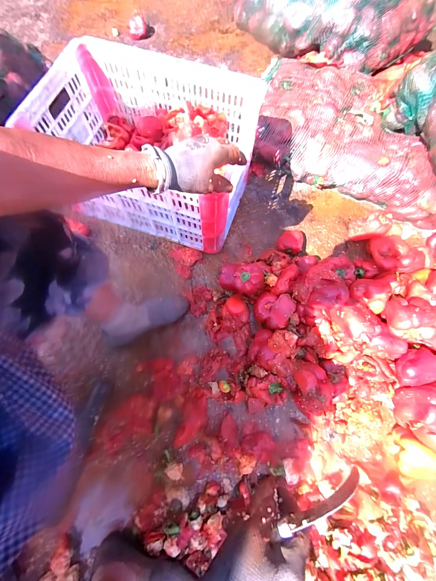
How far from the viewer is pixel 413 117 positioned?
2.546ft

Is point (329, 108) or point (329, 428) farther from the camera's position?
point (329, 108)

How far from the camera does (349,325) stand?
22.28 inches

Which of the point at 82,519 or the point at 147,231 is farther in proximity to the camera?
the point at 147,231

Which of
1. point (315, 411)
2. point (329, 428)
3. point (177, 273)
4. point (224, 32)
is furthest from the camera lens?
point (224, 32)

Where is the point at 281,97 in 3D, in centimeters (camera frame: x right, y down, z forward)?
(22.0, -66.5, 87.5)

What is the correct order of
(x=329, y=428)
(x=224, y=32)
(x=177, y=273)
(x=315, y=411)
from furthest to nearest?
(x=224, y=32) > (x=177, y=273) > (x=329, y=428) > (x=315, y=411)

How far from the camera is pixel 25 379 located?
33.8cm

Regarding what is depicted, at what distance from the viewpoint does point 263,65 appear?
3.560 ft

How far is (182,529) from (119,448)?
0.750 feet

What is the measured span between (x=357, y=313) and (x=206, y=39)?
4.424 feet

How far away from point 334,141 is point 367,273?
1.460ft

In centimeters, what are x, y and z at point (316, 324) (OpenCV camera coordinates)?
(24.3, 8.3, 62.7)

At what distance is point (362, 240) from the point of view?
820mm

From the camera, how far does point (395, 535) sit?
0.564 metres

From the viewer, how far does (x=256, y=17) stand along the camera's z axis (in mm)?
1041

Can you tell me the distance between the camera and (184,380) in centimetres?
68.5

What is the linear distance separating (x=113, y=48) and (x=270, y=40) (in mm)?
722

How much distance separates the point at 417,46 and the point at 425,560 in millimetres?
1649

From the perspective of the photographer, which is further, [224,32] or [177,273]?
[224,32]

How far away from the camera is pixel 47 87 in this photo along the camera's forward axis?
2.026 feet

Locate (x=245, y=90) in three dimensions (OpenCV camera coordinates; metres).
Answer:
(0.070, -0.514, 0.653)

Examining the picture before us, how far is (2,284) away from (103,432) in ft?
1.649
